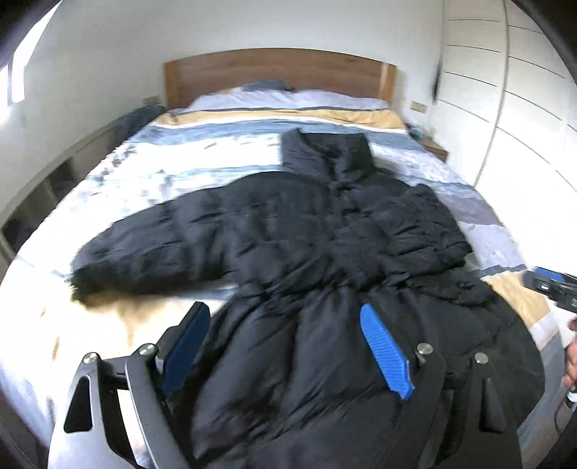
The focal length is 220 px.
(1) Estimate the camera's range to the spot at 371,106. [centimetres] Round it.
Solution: Approx. 124 centimetres.
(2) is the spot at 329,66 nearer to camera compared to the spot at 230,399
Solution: No.
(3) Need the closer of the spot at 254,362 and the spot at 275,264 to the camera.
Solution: The spot at 254,362.
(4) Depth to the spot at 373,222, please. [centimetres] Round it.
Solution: Approx. 36 centimetres.
